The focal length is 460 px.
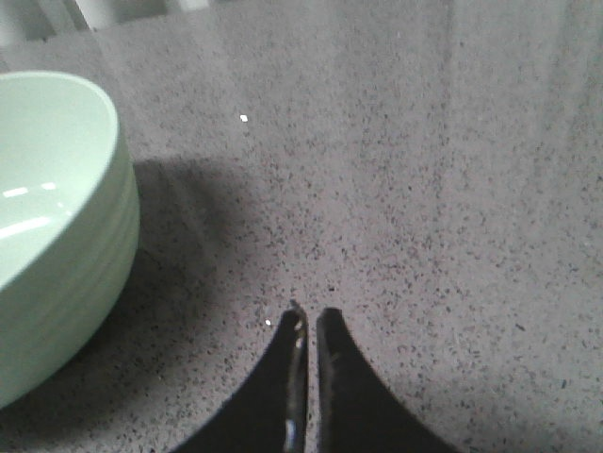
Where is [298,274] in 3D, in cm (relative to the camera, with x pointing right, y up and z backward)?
(-0.4, -3.1, -25.3)

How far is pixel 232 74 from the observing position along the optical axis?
1.388 ft

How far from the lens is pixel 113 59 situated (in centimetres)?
48.7

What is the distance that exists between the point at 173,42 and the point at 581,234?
0.424 metres

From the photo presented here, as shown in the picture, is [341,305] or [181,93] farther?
[181,93]

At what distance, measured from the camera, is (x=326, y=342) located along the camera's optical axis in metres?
0.094

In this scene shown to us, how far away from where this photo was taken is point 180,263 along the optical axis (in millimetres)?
273

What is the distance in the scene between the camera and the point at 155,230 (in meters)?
0.296

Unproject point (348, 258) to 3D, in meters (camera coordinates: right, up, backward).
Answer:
(0.024, -0.023, -0.255)

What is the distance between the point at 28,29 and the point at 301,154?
18.46 inches

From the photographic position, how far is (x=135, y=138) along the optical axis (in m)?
0.376

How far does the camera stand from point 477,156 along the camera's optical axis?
0.293m

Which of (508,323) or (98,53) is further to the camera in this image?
(98,53)

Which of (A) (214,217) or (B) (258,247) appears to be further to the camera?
(A) (214,217)

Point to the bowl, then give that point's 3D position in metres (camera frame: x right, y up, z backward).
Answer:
(57, 237), at (-0.085, -0.007, -0.159)

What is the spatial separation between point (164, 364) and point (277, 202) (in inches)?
4.63

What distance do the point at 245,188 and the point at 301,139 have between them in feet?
0.194

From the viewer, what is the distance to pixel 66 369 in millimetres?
236
